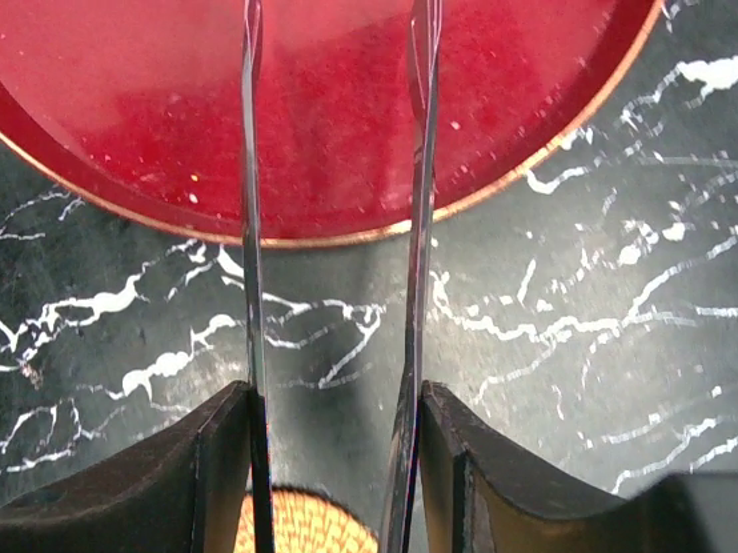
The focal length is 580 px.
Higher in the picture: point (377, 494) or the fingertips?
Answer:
the fingertips
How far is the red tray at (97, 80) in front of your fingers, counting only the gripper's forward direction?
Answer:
0.137 m
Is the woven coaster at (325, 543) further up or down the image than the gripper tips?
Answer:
down
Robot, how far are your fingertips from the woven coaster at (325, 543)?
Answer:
0.107 m
